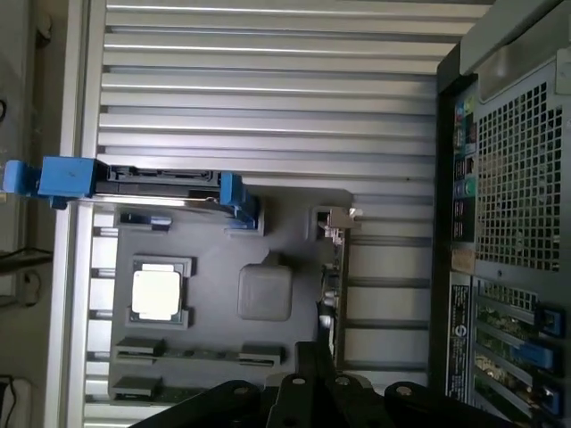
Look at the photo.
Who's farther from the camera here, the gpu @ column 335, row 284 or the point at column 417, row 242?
point at column 417, row 242
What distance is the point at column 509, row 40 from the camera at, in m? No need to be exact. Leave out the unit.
0.23
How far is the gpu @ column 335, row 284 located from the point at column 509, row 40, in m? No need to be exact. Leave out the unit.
0.20
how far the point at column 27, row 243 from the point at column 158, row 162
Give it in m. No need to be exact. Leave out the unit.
1.06
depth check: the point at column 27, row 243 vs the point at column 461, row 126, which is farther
point at column 27, row 243
